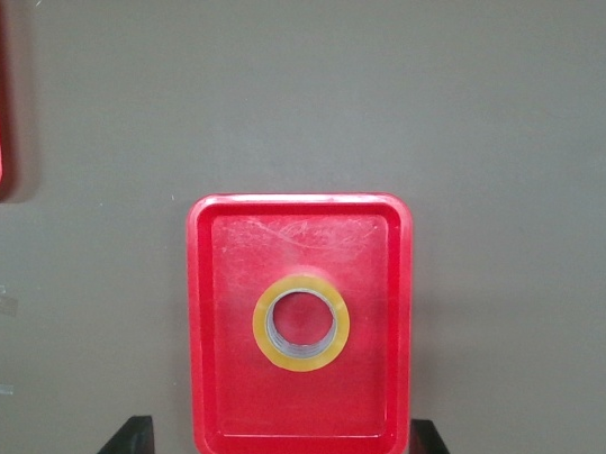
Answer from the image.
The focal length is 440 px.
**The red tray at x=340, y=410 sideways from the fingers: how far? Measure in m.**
right 0.048

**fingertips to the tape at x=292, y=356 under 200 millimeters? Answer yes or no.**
No

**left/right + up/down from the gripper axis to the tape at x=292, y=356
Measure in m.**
left 0.011; down 0.078

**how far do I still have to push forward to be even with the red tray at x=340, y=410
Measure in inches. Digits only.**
15.0

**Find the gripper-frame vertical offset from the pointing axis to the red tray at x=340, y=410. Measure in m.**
down 0.165

